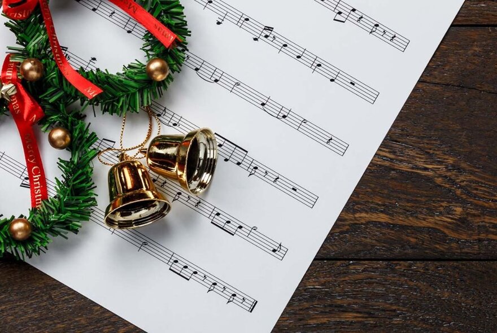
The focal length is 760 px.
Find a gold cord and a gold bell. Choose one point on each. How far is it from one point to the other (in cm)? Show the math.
Gold cord: pixel (136, 147), depth ≈ 41.1 cm
Gold bell: pixel (185, 158), depth ≈ 38.5 cm
Offset across the image ≈ 3.0 cm
Depth offset = 41.1 − 38.5 = 2.6 cm
Total distance = √(offset across the image² + depth offset²) = √(3.0² + 2.6²) = 4.0 cm
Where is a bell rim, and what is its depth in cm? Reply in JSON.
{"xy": [184, 160], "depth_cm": 38.5}
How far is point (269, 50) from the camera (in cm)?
41.2
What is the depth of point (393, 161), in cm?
41.3
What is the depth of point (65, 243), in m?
0.412
